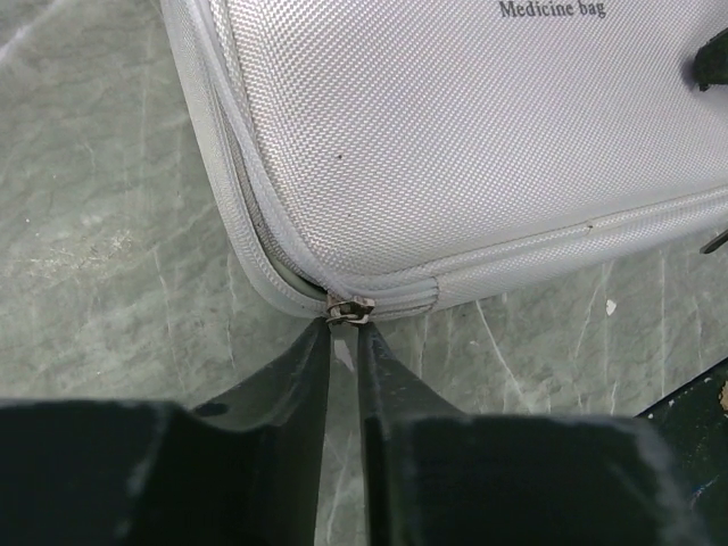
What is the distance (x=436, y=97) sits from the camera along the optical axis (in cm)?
14.1

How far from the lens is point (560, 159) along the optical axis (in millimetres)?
158

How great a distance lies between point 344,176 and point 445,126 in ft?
0.129

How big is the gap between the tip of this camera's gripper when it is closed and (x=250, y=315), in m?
0.072

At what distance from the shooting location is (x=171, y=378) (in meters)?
0.192

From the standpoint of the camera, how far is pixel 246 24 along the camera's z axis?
0.120 m

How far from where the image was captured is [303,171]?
0.125m

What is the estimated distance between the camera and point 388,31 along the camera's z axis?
13.6cm

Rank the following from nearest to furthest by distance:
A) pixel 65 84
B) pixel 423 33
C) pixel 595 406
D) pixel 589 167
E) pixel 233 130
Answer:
pixel 233 130 → pixel 423 33 → pixel 589 167 → pixel 65 84 → pixel 595 406

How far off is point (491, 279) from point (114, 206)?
15.7 cm

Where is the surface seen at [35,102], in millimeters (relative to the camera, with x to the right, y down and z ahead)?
(-133, -71, 180)

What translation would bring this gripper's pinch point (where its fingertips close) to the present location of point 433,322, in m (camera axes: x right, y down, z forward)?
(0.044, 0.007, 0.088)

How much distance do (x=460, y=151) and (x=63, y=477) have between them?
136 millimetres

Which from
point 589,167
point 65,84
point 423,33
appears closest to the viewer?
point 423,33

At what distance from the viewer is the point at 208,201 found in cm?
20.1

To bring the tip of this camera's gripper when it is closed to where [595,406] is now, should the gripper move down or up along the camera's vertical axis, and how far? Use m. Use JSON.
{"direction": "down", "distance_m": 0.063}

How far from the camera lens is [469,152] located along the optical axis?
0.145m

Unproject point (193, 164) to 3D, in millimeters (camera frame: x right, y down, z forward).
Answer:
(-76, -50, 200)

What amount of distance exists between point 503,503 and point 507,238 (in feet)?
0.426

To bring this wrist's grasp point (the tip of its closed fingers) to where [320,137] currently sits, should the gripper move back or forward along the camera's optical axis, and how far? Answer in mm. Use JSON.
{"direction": "back", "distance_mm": 23}

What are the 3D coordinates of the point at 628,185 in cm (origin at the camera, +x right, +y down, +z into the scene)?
(10.2, -3.5, 17.0)

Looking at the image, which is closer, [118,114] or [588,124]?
[588,124]

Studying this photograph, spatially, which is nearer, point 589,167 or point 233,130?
point 233,130

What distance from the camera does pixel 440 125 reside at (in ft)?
0.464

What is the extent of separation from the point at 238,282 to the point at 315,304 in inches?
2.95

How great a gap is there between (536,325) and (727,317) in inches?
6.74

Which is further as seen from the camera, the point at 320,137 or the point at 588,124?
the point at 588,124
